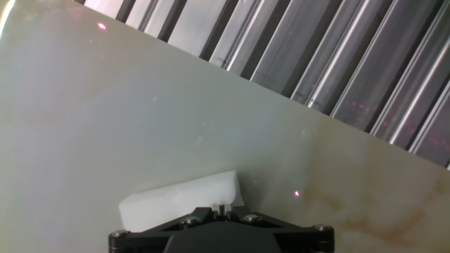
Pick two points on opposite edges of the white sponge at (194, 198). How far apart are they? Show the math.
Actual size ≈ 10.2 cm
Edge pixels: (121, 217), (239, 188)
Size in pixels = sqrt((239 - 121)^2 + (217 - 188)^2) = 122 px
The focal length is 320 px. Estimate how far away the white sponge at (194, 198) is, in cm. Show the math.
Distance = focal length * actual size / size in pixels = 320 * 10.2 / 122 = 26.8 cm
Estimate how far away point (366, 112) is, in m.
0.282
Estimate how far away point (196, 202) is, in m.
0.252
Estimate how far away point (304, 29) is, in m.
0.276
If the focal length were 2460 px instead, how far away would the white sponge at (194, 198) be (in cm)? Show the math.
Distance = focal length * actual size / size in pixels = 2460 * 10.2 / 122 = 205.7 cm
